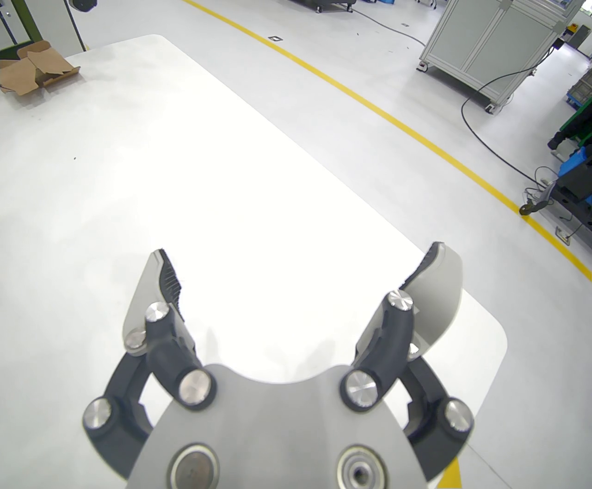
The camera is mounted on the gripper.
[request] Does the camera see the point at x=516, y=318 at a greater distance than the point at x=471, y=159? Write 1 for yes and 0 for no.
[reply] 0
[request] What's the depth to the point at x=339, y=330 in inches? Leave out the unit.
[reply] 10.2
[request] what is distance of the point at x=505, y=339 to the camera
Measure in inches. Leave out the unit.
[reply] 10.9
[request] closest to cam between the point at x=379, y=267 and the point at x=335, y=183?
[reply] point at x=379, y=267
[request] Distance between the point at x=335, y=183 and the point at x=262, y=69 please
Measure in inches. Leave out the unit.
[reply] 75.3
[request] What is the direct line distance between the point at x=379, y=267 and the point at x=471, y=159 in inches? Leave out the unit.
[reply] 74.8
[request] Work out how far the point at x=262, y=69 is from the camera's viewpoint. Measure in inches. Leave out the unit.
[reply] 69.3
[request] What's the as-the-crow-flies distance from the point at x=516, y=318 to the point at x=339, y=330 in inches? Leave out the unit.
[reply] 52.0
